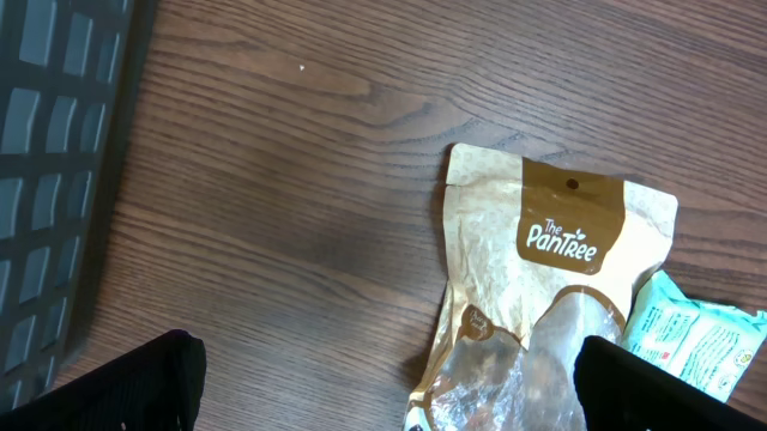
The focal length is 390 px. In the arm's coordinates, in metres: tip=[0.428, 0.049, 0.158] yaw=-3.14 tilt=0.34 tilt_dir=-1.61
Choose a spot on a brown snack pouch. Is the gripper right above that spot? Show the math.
Brown snack pouch: pixel (557, 232)
Going straight down, the gripper lands at: (380, 238)
Offset right in the picture ~ 0.103 m
Offset up in the picture ~ 0.010 m
Picture right, in the arm's axes = (cos(yaw), sin(yaw)) = (cos(-3.14), sin(-3.14)) = (-1.000, -0.002)
Picture up, in the arm's axes = (-sin(yaw), cos(yaw)) = (0.002, -1.000)
Move = offset right * picture right + offset up * picture up = 0.103 * (-1.000, -0.002) + 0.010 * (0.002, -1.000) = (-0.103, -0.010) m
Goal = tip + move = (0.428, 0.049) + (-0.103, -0.010) = (0.325, 0.039) m
Length of the move = sqrt((-0.103)**2 + (-0.010)**2) = 0.103 m
Lined up (within 0.02 m)? 0.103 >= 0.02, so no
